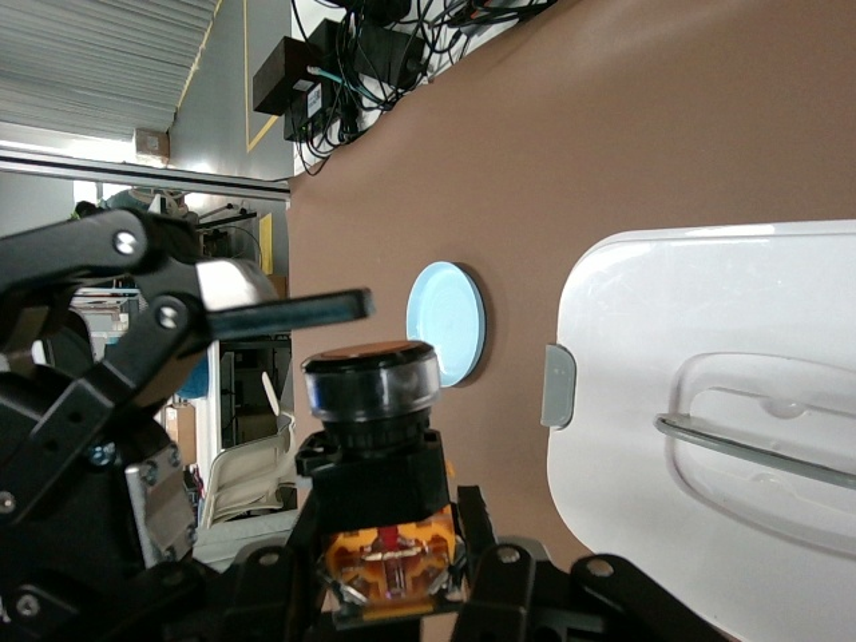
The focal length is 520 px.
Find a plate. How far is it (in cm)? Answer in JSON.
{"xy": [444, 304], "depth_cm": 75.6}
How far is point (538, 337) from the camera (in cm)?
62.3
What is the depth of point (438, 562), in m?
0.126
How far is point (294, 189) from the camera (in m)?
1.276
